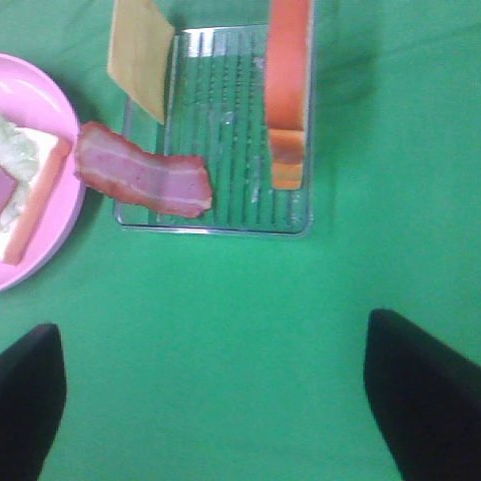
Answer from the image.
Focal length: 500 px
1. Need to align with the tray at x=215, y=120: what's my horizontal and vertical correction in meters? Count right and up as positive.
[0.014, 0.007]
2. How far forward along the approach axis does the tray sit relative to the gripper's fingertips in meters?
0.292
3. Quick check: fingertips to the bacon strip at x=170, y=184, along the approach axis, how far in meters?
0.258
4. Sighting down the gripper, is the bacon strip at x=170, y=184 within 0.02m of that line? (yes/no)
no
